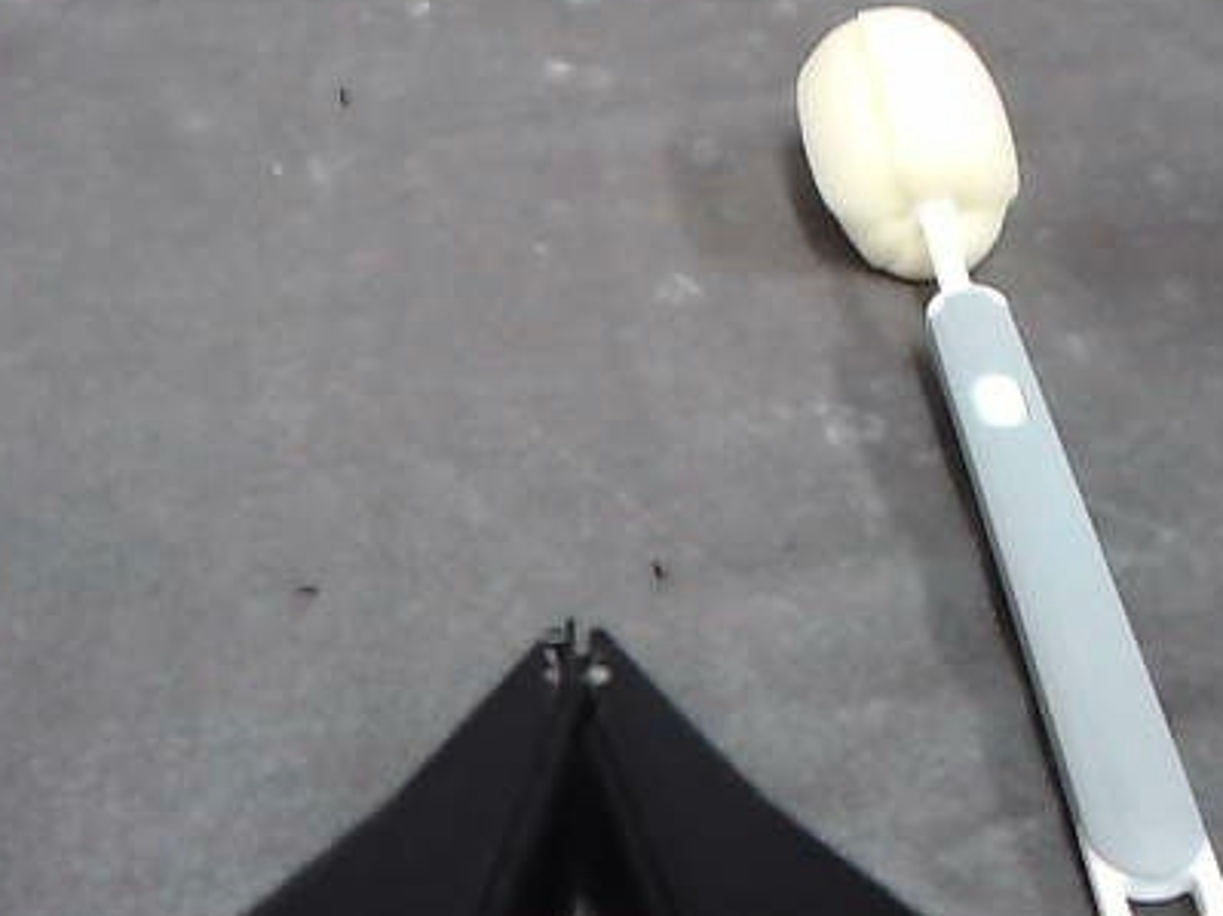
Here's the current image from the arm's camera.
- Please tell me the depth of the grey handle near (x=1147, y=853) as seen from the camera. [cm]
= 22.3
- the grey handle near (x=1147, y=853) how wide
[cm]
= 1.8
